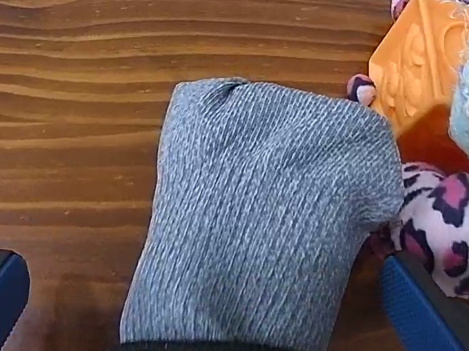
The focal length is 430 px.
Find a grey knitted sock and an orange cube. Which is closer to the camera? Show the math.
Grey knitted sock: at (274, 182), depth ≈ 10.9 cm
Orange cube: at (416, 61), depth ≈ 14.4 cm
Depths: 10.9 < 14.4
Closer to the camera: grey knitted sock
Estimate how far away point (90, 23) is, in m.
0.184
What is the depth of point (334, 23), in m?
0.207
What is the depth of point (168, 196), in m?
0.121
